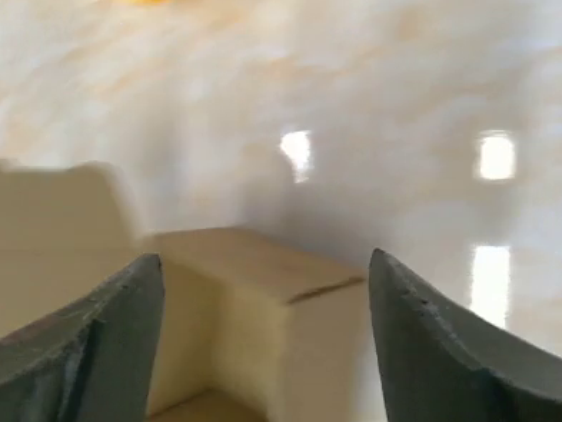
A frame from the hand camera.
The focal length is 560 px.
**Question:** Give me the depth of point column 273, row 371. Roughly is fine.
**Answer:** Roughly 33 cm

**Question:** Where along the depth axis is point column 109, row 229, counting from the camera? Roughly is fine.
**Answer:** Roughly 28 cm

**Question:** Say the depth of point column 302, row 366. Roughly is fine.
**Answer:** Roughly 25 cm

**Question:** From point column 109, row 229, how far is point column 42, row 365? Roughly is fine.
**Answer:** Roughly 21 cm

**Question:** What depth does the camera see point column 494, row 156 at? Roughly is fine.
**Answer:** Roughly 26 cm

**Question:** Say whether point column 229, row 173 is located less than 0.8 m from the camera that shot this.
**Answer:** Yes

